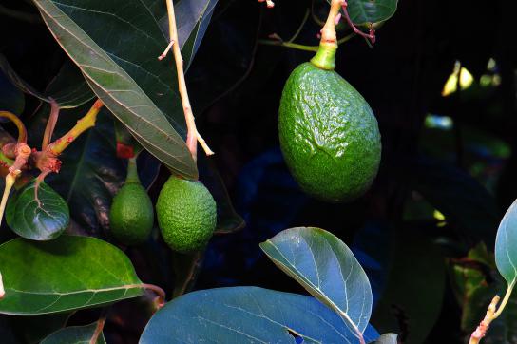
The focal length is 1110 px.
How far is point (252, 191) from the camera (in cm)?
118.0
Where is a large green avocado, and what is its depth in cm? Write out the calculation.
Pixel: (328, 135)
Edges: (304, 63), (350, 200)
Size in the image = sqrt((350 - 304)**2 + (200 - 63)**2) = 145 px
True size ~ 10.7 cm
Distance from the camera = focal length * true size / size in the image = 1110 * 10.7 / 145 = 81.9 cm
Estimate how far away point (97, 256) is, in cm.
83.5
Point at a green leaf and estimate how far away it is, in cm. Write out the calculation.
Pixel: (324, 271)
Edges: (280, 232), (371, 313)
Size in the image = sqrt((371 - 280)**2 + (313 - 232)**2) = 122 px
True size ~ 8.7 cm
Distance from the camera = focal length * true size / size in the image = 1110 * 8.7 / 122 = 79.2 cm
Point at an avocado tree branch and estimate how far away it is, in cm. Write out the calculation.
Pixel: (76, 129)
Edges: (51, 152), (103, 104)
Size in the image = sqrt((103 - 51)**2 + (152 - 104)**2) = 71 px
True size ~ 5.1 cm
Distance from the camera = focal length * true size / size in the image = 1110 * 5.1 / 71 = 79.7 cm
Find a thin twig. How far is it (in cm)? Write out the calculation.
Pixel: (50, 124)
Edges: (44, 149), (55, 101)
Size in the image = sqrt((55 - 44)**2 + (149 - 101)**2) = 49 px
True size ~ 3.7 cm
Distance from the camera = focal length * true size / size in the image = 1110 * 3.7 / 49 = 83.8 cm
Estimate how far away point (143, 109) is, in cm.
74.5
